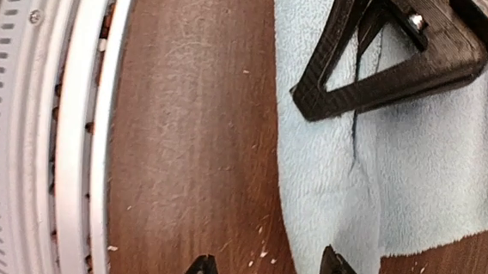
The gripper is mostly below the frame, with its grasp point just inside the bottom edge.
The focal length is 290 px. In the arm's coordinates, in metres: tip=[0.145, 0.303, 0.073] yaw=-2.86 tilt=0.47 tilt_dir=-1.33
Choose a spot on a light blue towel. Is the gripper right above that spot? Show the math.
Light blue towel: at (423, 179)
Going straight down, the gripper lands at: (266, 219)
Gap right in the picture ≈ 0.089 m
Gap up in the picture ≈ 0.018 m
Picture right, in the arm's axes = (cos(yaw), sin(yaw)) = (cos(-2.86), sin(-2.86)) = (-0.961, -0.278)
Picture up, in the arm's axes = (-sin(yaw), cos(yaw)) = (0.278, -0.961)
Move = gap right · picture right + gap up · picture up = 0.089 · (-0.961, -0.278) + 0.018 · (0.278, -0.961) = (-0.081, -0.042) m
New position = tip + move = (0.145, 0.303) + (-0.081, -0.042) = (0.064, 0.261) m
Distance to move = √((-0.081)² + (-0.042)²) = 0.091 m
Lined up (within 0.02 m)? 0.091 ≥ 0.02, so no
